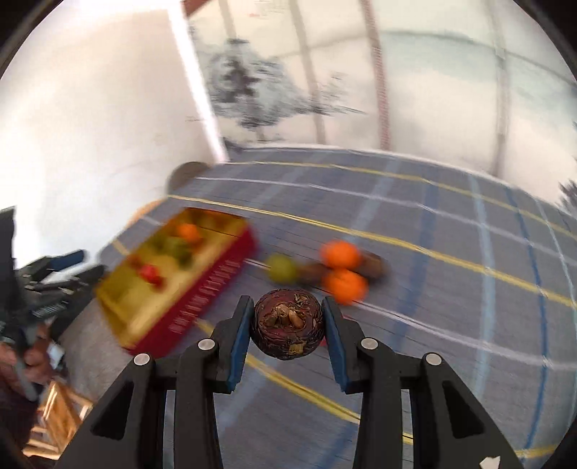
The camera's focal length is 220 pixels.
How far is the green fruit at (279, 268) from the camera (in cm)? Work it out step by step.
True size ≈ 3.2 cm
Edge pixels: (269, 268), (297, 268)
Size in the image = 297 − 269 = 28 px
Distance from the camera = focal length × true size ÷ size in the image = 220 × 3.2 ÷ 28 = 25.1 cm
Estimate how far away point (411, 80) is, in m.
0.550
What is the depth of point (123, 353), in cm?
21.8
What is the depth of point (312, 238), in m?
0.316
